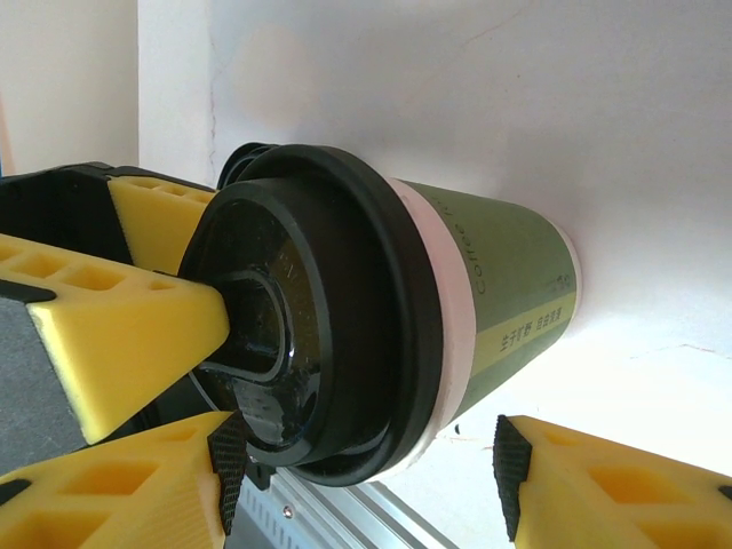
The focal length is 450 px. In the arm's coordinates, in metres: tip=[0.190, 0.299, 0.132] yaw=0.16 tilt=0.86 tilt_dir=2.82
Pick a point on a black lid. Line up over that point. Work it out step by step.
Black lid: at (308, 320)
Going straight down, the gripper lands at: (375, 432)
Error right in the image ≈ -0.012 m
Error up in the image ≈ 0.024 m
Image right, in the arm's axes = (cos(yaw), sin(yaw)) = (cos(0.16), sin(0.16)) = (0.987, 0.159)
Image up, in the arm's axes = (-sin(yaw), cos(yaw)) = (-0.159, 0.987)
Move = error right × image right + error up × image up = -0.012 × (0.987, 0.159) + 0.024 × (-0.159, 0.987) = (-0.016, 0.022) m
New position = tip + move = (0.190, 0.299) + (-0.016, 0.022) = (0.174, 0.321) m
Distance to move = √((-0.016)² + 0.022²) = 0.027 m
Lined up already (within 0.02 m)? 0.027 ≥ 0.02, so no
